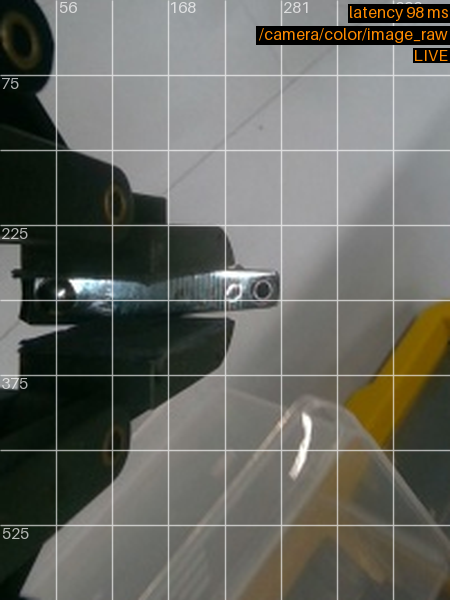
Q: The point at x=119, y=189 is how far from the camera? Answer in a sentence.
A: I'd estimate 7.1 centimeters.
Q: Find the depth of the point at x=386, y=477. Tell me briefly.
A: Roughly 15.4 centimeters.
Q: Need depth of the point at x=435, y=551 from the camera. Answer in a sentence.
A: The camera is 17.1 centimeters from the point at x=435, y=551.
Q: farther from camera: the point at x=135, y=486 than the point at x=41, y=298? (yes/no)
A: Yes.
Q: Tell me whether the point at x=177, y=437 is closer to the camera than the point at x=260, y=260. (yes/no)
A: Yes.
